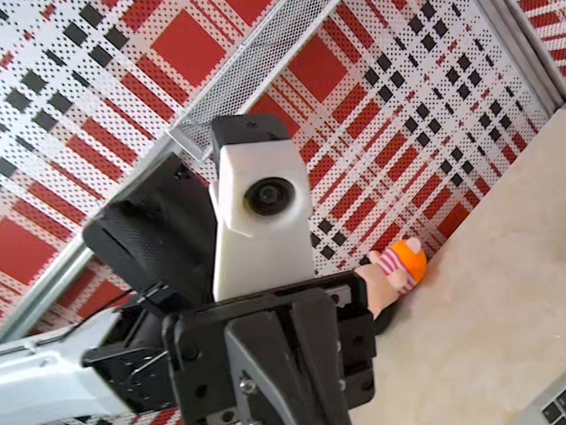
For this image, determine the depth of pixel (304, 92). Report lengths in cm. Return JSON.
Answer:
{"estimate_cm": 70.2}
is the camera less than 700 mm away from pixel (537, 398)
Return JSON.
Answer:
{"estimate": true}
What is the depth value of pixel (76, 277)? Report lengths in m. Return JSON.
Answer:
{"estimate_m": 0.728}
